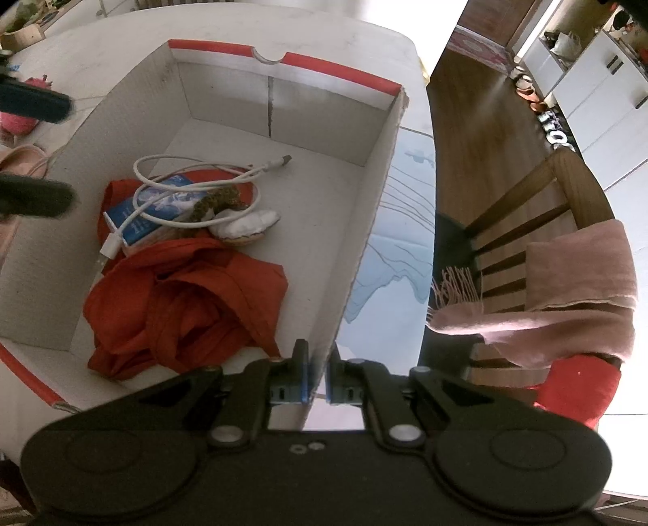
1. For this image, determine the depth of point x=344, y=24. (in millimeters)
Depth: 372 mm.
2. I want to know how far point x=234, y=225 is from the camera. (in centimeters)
Looks like 20.8 cm.
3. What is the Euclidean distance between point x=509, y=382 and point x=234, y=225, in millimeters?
575 mm or so.
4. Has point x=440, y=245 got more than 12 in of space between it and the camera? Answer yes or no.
yes
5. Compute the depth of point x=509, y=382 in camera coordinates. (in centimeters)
Maybe 48.4 cm.
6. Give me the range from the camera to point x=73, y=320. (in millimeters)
The camera is 198 mm from point x=73, y=320.
